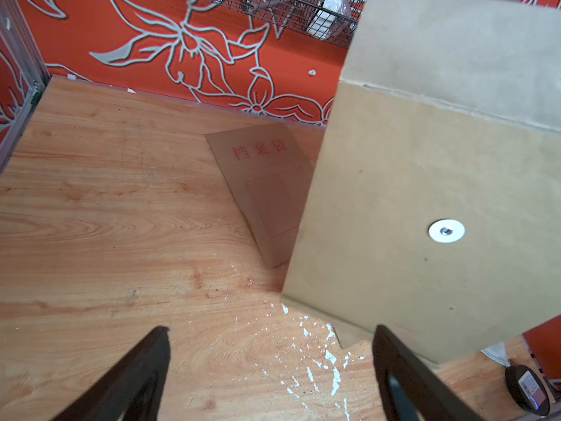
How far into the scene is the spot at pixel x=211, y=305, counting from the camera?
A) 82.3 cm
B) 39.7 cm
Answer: B
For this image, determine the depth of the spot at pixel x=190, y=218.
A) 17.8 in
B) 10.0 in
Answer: A
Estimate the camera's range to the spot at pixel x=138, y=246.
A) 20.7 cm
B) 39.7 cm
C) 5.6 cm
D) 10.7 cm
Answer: B
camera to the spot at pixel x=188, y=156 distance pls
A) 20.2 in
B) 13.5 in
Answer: A
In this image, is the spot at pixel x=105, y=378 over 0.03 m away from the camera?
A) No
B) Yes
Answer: B
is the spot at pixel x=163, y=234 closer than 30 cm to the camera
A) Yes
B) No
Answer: B
